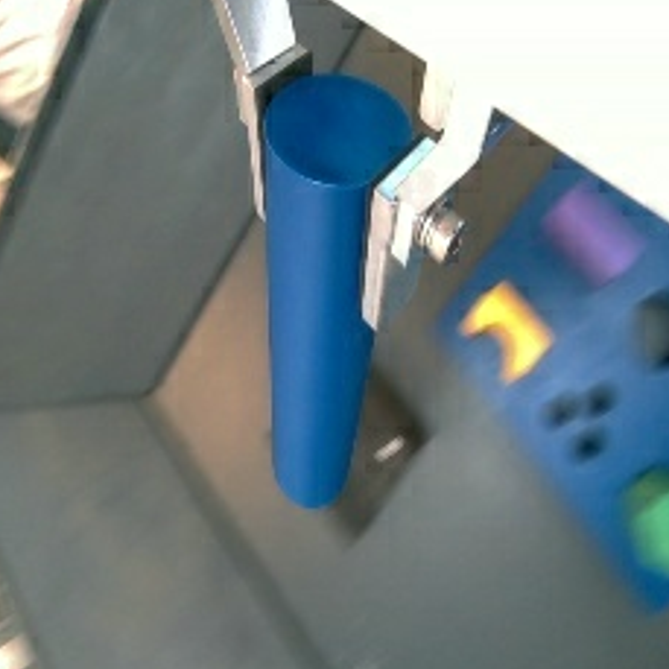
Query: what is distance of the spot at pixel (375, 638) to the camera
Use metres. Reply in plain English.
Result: It's 0.469 metres away.
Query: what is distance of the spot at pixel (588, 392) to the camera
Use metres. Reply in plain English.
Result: It's 0.387 metres away.
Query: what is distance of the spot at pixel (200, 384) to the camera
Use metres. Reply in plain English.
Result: It's 0.548 metres away.
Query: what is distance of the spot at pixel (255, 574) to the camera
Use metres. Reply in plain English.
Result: It's 0.512 metres away.
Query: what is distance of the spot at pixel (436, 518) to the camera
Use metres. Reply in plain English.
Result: It's 0.449 metres away.
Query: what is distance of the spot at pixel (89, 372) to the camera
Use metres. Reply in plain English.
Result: It's 0.541 metres away.
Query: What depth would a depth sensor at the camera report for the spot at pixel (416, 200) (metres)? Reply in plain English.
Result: Approximately 0.109 metres.
